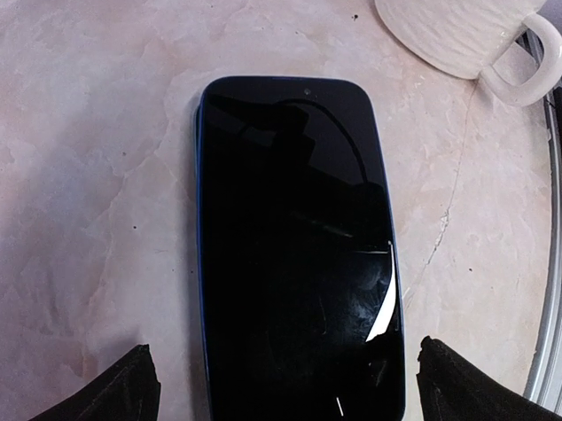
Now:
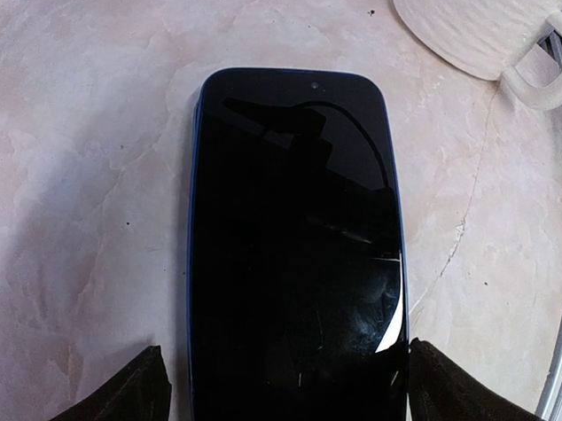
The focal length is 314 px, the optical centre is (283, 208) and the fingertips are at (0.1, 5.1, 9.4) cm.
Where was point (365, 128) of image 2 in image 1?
[355, 132]
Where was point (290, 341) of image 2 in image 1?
[295, 329]
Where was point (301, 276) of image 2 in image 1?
[303, 269]
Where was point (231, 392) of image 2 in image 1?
[243, 379]
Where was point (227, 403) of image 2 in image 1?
[239, 391]
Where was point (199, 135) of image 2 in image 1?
[202, 143]
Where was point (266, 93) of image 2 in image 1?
[261, 100]
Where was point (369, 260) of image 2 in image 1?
[363, 251]
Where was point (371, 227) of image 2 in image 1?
[364, 223]
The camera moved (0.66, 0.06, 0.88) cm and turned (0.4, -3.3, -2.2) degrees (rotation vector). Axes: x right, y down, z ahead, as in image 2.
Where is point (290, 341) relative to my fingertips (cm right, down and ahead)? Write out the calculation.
Same point in image 1: (295, 329)
Lens distortion: small
With the camera's turn undone = (295, 329) rotated by (-0.4, 3.3, 2.2) degrees = (308, 333)
Disparity in x = 308 - 290 = 18 px
Pixels from centre = 308 - 283 = 25 px
Depth = (focal length * move right - pixels from centre * move ahead) / disparity = (314 * 0.66 - 25 * 0.88) / 18 = (207.24 - 22) / 18 = 185.24 / 18 = 10.3 cm
Right of the camera: about 0.2 cm
Down from the camera: about 4.6 cm
From the fingertips = (right, down, depth) - fingertips = (0.2, 4.6, 10.3) - (0.1, 5.1, 9.4) = (0.1, -0.5, 0.9) cm
Between the fingers? maybe
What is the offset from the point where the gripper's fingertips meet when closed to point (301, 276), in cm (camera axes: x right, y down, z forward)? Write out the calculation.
Same point in image 1: (303, 269)
Lens distortion: small
With the camera's turn undone = (303, 269) rotated by (-0.4, 3.3, 2.2) degrees = (319, 273)
Disparity in x = 319 - 301 = 18 px
Pixels from centre = 319 - 283 = 36 px
Depth = (focal length * move right - pixels from centre * move ahead) / disparity = (314 * 0.66 - 36 * 0.88) / 18 = (207.24 - 31.68) / 18 = 175.56 / 18 = 9.8 cm
Right of the camera = (x - centre x) * depth / focal length = (301 - 283) * 9.8 / 314 = 0.6 cm
Down from the camera = (y - centre y) * depth / focal length = (276 - 208) * 9.8 / 314 = 2.1 cm
From the fingertips = (right, down, depth) - fingertips = (0.6, 2.1, 9.8) - (0.1, 5.1, 9.4) = (0.5, -3.0, 0.4) cm
Between the fingers? no
